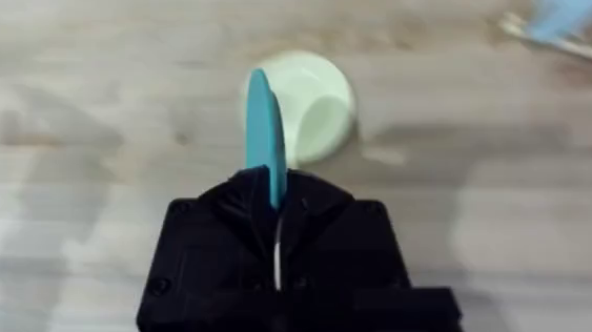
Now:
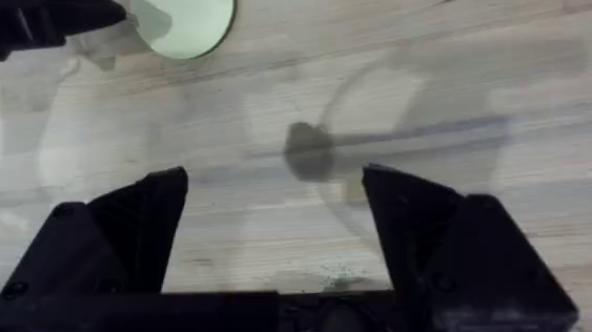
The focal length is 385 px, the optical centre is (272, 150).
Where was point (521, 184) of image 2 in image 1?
out of view
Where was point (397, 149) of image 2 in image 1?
[507, 297]
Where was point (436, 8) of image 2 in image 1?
[564, 160]
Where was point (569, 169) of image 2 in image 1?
out of view
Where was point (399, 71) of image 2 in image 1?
[517, 216]
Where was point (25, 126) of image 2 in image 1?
[98, 196]
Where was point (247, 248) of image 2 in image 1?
out of view
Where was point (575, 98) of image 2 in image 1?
out of view
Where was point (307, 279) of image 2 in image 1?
out of view
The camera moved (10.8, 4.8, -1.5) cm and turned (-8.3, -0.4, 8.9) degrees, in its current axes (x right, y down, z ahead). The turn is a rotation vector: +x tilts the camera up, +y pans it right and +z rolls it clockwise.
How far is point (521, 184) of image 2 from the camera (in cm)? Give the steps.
In image 1: out of view, so can't triangulate
Estimated depth ≈ 35.5 cm
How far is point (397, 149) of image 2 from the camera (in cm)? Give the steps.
In image 1: (507, 297)
Lens distortion: small
Corrected for the turn = (507, 297) rotated by (8.3, 0.4, -8.9) degrees = (517, 200)
Disparity in x = 517 - 397 = 120 px
Pixels from centre = 517 - 272 = 245 px
Depth = (focal length · move right - pixels from centre · move ahead) / disparity = (385 · 10.8 - 245 · (-1.5)) / 120 = (4158 - (-367.5)) / 120 = 4525.5 / 120 = 37.7 cm
